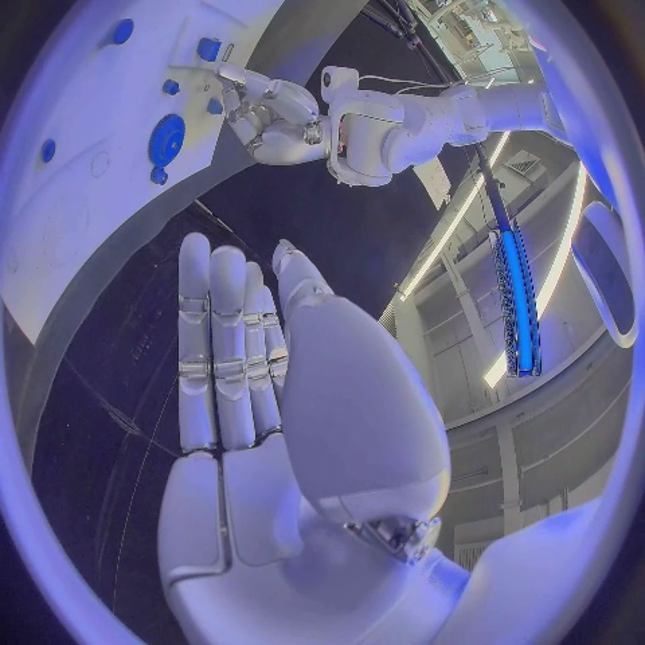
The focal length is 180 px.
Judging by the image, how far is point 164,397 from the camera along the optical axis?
52.7 cm

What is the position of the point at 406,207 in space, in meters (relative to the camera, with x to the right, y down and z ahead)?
(0.572, -0.584, 0.982)

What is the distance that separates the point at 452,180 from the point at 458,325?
6.683 feet

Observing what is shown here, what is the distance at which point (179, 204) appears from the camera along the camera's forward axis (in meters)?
0.27

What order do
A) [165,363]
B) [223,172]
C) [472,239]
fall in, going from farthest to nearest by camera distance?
[472,239] → [165,363] → [223,172]

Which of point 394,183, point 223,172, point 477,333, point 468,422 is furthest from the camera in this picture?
point 477,333

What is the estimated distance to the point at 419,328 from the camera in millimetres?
2691

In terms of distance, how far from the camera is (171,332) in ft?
1.97

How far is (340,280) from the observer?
3.714 feet

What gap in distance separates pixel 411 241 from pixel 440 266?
2.02 meters

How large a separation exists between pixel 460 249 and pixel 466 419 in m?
2.47

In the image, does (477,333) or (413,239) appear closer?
(413,239)

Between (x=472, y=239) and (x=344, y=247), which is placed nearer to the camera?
(x=344, y=247)

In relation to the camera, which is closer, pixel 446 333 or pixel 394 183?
pixel 394 183

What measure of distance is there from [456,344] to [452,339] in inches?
3.79

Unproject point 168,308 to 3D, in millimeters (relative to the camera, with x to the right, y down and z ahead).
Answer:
(-619, -47, 611)

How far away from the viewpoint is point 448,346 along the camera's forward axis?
2391 millimetres

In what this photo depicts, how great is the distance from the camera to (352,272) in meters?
1.12

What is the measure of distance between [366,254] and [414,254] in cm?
36.7

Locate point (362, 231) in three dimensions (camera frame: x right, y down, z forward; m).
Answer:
(0.277, -0.439, 1.025)

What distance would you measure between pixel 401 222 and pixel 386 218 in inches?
4.32

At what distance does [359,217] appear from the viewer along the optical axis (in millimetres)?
987

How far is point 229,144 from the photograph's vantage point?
31.0cm
